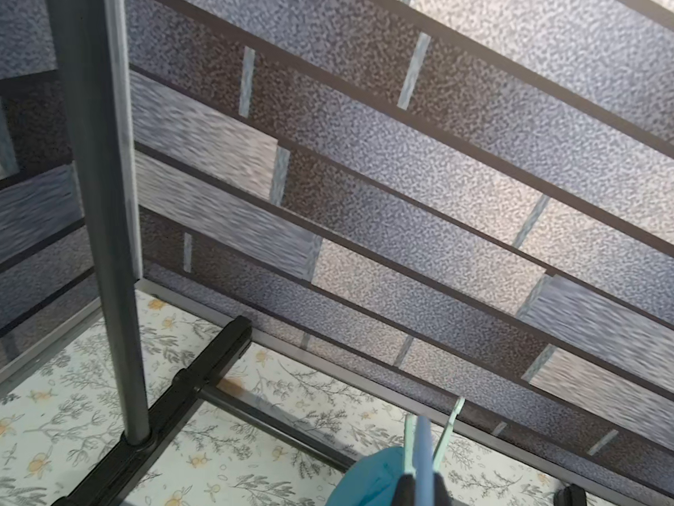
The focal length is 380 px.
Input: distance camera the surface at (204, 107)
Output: Maybe 50 centimetres.
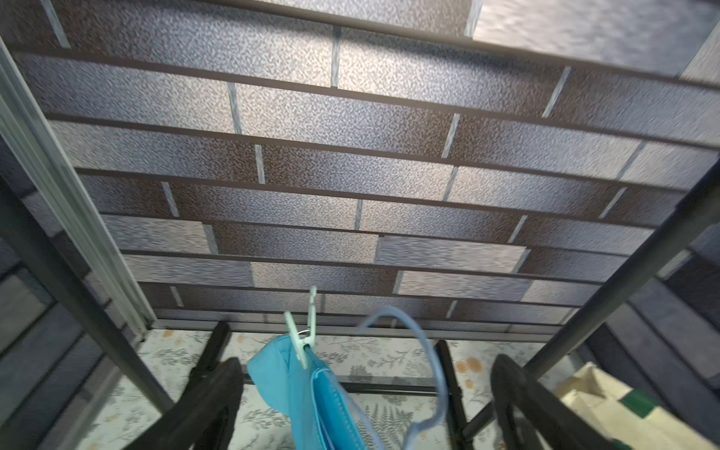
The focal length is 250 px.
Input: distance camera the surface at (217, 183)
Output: Maybe 46 centimetres.
